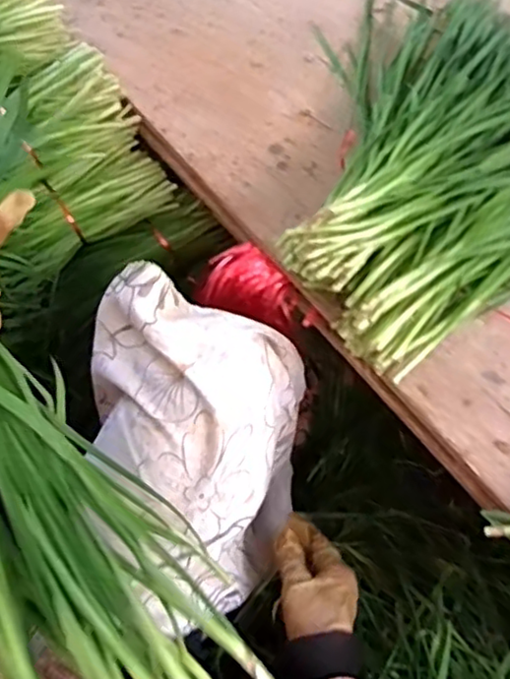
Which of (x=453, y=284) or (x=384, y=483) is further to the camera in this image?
(x=384, y=483)

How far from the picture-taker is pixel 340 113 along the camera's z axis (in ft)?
2.225

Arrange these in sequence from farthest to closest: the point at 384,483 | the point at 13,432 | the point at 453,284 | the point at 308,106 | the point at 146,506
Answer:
1. the point at 384,483
2. the point at 308,106
3. the point at 453,284
4. the point at 146,506
5. the point at 13,432

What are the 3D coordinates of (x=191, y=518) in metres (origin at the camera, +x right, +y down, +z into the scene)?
(-0.047, 0.131, 0.482)

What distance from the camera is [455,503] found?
29.36 inches

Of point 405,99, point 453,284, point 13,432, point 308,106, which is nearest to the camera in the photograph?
point 13,432

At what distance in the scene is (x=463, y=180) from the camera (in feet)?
1.756

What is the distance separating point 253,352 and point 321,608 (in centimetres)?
20.3

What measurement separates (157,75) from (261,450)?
0.439 meters

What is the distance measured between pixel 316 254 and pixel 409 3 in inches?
17.29

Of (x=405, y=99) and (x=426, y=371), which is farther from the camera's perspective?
(x=405, y=99)

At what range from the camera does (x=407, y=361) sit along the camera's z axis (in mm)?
547

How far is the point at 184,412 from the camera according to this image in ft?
1.593

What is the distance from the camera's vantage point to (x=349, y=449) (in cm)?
87.6

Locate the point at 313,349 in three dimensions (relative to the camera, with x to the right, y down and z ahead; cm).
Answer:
(8.9, 1.5, 100.0)

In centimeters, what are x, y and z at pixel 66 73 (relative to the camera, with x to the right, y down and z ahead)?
(-18.8, -26.6, 64.8)

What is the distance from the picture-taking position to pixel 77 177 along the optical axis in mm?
697

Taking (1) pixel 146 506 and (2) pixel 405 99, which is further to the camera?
(2) pixel 405 99

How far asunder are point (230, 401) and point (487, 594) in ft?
1.165

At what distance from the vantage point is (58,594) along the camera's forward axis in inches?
13.85

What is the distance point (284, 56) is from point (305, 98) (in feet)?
0.238

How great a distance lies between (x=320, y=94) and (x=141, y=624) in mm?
554

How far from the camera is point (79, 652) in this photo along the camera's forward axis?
0.352 m
